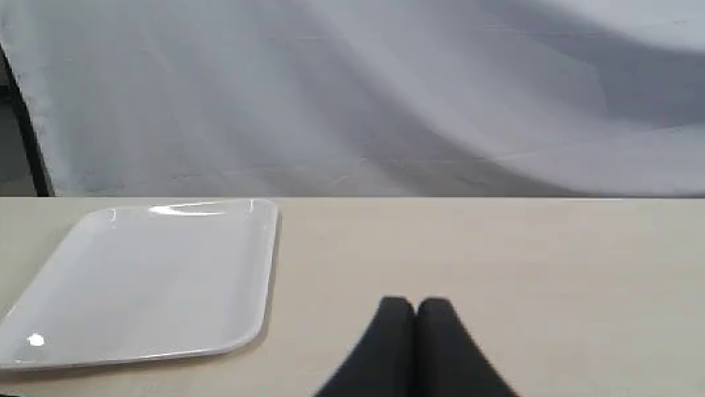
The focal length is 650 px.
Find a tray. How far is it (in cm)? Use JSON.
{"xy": [145, 280], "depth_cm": 57.3}
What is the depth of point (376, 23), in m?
0.73
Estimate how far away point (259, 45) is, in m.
0.75
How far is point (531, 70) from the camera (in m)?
0.75
